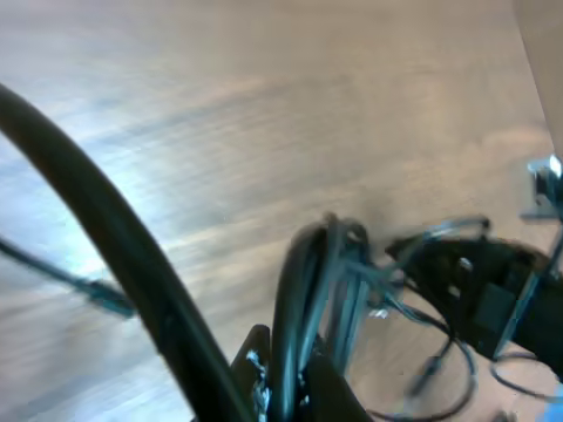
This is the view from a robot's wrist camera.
Prompt: Distance from camera to the spot at (473, 400): does it exceed 0.2 m? (yes/no)
Response: Yes

Prompt: Work out how far the spot at (22, 18) is from the camera's viewpoint. In metres, please. Roughly is fine. Digits only.
Response: 0.28

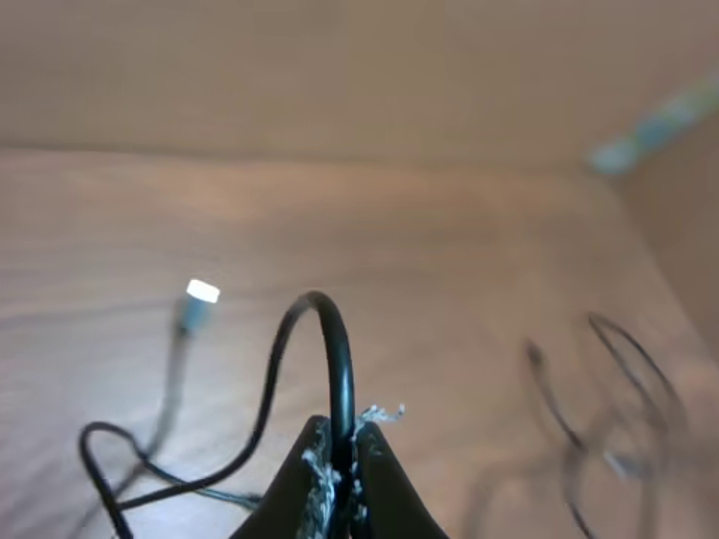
Prompt: Distance from camera to the spot at (626, 241): does it exceed 0.53 m? (yes/no)
Response: Yes

Prompt: Work out how far the spot at (292, 65) is from the camera's viewpoint. In metres, please. Roughly is fine. Digits only.
Response: 0.46

